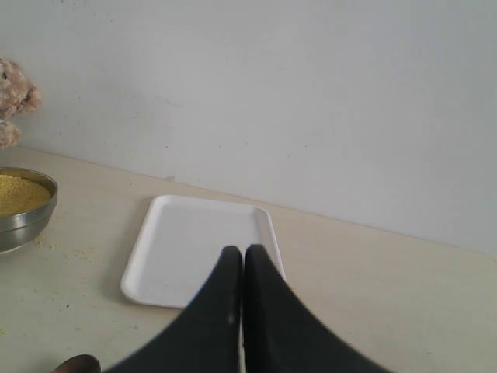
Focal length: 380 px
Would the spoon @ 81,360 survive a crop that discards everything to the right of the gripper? yes
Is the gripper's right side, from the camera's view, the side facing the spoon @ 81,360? no
